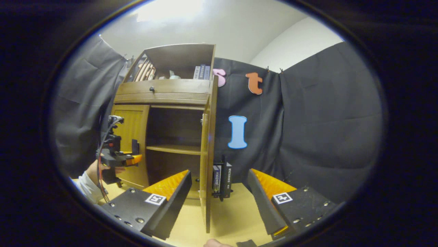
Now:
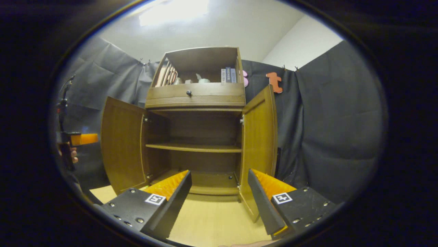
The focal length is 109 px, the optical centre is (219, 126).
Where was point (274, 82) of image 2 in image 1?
[254, 83]
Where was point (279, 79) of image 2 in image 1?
[260, 80]
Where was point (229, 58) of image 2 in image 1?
[205, 55]
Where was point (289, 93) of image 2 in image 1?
[269, 95]
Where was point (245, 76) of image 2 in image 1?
[222, 75]
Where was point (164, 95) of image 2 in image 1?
[131, 90]
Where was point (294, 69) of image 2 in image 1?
[278, 71]
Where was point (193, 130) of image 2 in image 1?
[161, 129]
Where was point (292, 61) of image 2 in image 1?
[278, 63]
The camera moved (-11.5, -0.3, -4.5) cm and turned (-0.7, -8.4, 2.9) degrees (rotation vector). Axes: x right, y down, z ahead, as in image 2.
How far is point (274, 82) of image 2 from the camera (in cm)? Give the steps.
Same point in image 1: (254, 83)
Lens distortion: too large to triangulate
Depth: about 98.1 cm
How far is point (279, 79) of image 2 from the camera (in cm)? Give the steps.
Same point in image 1: (260, 80)
Lens distortion: too large to triangulate
Depth: about 98.9 cm
